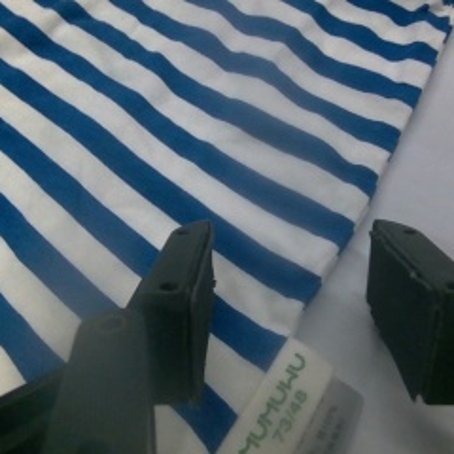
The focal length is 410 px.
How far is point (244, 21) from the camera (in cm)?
15.5
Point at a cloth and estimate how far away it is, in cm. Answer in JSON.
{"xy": [76, 125], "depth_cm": 14.0}
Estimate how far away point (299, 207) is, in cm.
11.8
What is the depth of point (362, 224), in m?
0.116
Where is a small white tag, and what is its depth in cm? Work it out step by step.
Location: (273, 422)
Endpoints: (256, 395), (308, 428)
Span in the image = √((308 - 256)² + (428 - 395)²) = 62 px
True span ≈ 1.4 cm
Depth = focal length · true span / span in the image = 410 · 1.4 / 62 = 9.3 cm
